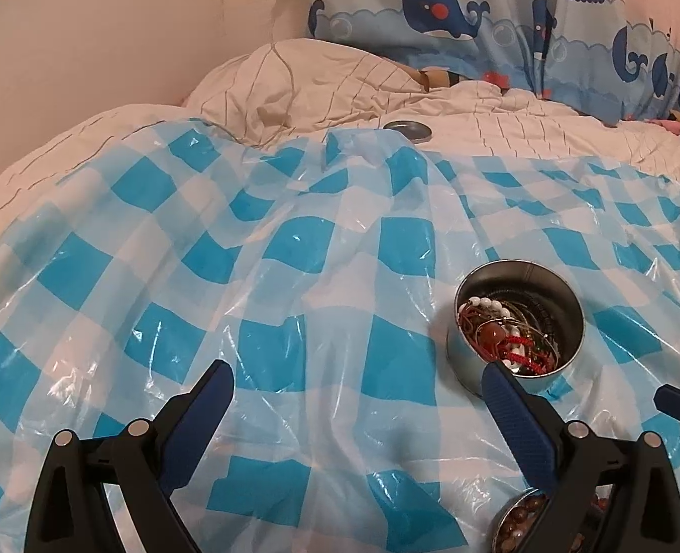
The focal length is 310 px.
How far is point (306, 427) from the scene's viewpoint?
0.190 metres

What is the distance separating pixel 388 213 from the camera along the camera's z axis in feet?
0.957

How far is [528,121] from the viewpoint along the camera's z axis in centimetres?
57.3

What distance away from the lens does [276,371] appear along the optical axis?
0.210 meters

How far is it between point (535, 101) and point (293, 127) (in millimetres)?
715

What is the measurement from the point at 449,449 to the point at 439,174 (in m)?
0.273

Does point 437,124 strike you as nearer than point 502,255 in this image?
No

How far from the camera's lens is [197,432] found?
81mm

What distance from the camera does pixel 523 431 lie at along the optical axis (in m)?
0.073

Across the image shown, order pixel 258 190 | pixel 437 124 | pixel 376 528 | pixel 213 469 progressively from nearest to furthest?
pixel 376 528 < pixel 213 469 < pixel 258 190 < pixel 437 124

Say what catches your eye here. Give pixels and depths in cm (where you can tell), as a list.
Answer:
- whale-print curtain [458,4]
- tin [463,366]: 19.0 cm

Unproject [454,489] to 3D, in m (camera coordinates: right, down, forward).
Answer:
(0.066, 0.128, 0.144)

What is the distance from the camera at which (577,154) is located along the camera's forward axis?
1.636ft

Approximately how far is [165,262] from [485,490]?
0.306 metres

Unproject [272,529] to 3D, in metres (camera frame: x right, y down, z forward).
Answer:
(-0.038, 0.136, 0.123)

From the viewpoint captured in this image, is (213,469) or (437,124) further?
(437,124)

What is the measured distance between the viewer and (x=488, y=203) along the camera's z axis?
345 millimetres

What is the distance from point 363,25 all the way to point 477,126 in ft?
1.737
